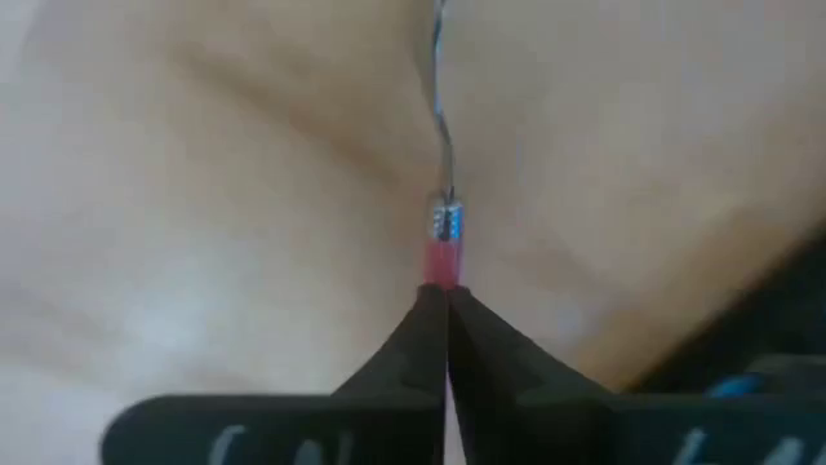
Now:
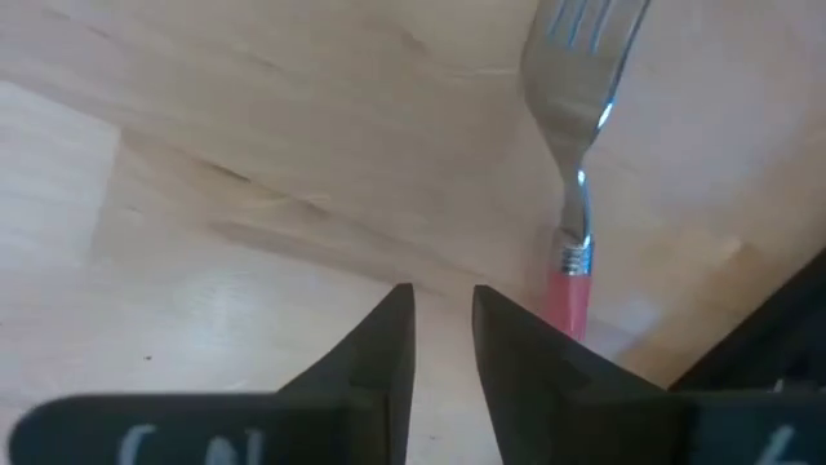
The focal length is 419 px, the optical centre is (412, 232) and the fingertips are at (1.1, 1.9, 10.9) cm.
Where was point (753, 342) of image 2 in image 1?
[741, 323]
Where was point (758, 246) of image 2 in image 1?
[761, 204]
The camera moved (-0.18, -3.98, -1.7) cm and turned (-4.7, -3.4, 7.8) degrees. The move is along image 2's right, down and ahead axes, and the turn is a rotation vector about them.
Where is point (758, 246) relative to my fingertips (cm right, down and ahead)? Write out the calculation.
Match in image 1: (761, 204)
Lens distortion: small
Without the rotation = (761, 204) rotated by (4.7, 3.4, -7.8) degrees = (801, 114)
Parallax in y = 114 − 246 = -132 px
Pixels from centre = 114 − 232 = -118 px
Depth = (focal length × move down − pixels from centre × move ahead) / parallax = (419 × (-3.98) − (-118) × (-1.7)) / (-132) = (-1667.62 − 200.6) / (-132) = -1868.22 / (-132) = 14.2 cm
Right of the camera ≈ 11.9 cm
Down from the camera ≈ 0.5 cm
Offset = (right, down, depth) − fingertips = (11.9, 0.5, 14.2) − (1.1, 1.9, 10.9) = (10.8, -1.4, 3.3) cm
If I closed now, would that point be between the fingertips? no
